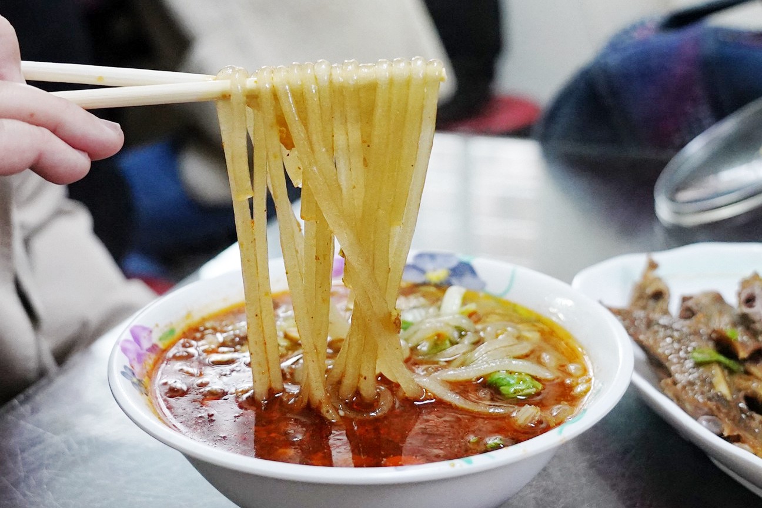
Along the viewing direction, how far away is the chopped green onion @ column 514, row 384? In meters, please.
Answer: Roughly 0.38 m.
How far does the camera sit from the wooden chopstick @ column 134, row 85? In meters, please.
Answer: Roughly 0.36 m.
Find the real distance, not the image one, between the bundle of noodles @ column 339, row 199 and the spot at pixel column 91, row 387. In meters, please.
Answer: Roughly 0.16 m.
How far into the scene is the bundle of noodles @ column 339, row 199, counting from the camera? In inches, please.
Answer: Roughly 15 in.
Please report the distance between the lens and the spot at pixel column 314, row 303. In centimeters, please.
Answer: Roughly 38 cm.
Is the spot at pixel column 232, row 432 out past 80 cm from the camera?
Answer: Nope.
